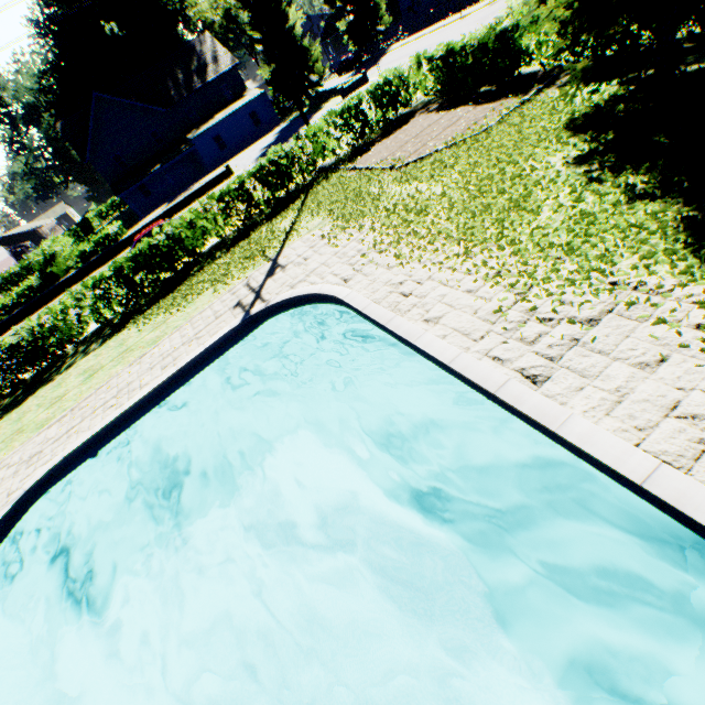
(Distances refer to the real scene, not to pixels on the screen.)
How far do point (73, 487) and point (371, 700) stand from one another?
840 centimetres

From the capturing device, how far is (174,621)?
7473mm

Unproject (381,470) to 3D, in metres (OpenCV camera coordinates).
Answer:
(0.64, 2.58, 7.67)

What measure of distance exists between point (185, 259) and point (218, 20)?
4777cm

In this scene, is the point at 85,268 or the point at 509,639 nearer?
the point at 509,639

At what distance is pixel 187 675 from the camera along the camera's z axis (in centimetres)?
654

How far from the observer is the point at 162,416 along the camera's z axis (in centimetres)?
932

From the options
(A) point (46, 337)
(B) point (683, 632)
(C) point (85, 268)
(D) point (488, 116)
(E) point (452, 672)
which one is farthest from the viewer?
(C) point (85, 268)

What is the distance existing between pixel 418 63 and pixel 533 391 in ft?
55.8

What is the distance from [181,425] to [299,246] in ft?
20.9

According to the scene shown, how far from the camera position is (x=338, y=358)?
10.4 meters

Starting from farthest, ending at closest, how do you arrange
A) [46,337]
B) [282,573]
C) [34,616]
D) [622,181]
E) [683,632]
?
[46,337] > [34,616] > [282,573] > [622,181] > [683,632]

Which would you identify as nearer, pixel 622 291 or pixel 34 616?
pixel 622 291

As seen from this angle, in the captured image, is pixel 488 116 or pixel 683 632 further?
pixel 488 116

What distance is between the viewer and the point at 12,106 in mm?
63562

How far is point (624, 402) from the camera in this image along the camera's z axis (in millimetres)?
3727

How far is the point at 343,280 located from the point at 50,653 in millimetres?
10489

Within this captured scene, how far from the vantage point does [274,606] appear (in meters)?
6.68

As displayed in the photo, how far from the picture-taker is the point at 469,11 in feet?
109

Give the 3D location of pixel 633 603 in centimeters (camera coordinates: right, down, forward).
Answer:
(360, 320, 450)

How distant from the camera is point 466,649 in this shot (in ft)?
16.3

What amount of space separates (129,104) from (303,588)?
51.0 meters

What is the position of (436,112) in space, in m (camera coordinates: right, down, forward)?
(3.51, -9.99, 14.70)
